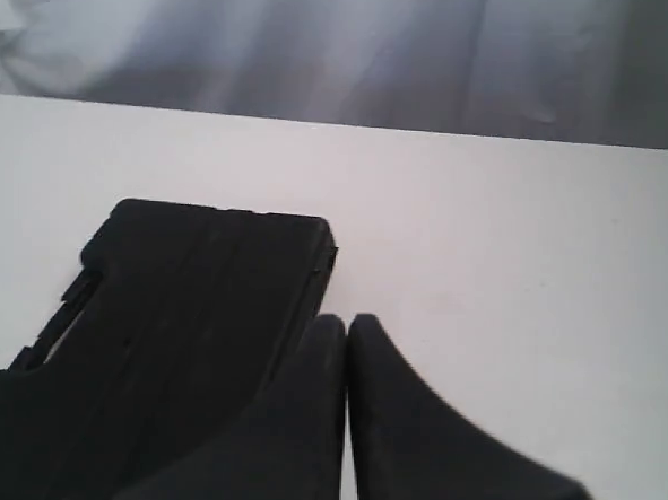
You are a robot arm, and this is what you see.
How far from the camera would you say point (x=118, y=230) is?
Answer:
approximately 49.9 centimeters
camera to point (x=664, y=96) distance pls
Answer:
approximately 71.2 centimeters
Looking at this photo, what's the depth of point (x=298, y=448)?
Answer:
approximately 6.8 centimeters
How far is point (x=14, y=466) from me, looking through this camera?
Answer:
approximately 35.5 centimeters
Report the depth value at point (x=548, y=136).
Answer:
approximately 77.6 centimeters
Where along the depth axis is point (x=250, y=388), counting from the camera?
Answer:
approximately 38.2 centimeters
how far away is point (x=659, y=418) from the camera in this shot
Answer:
approximately 40.1 centimeters
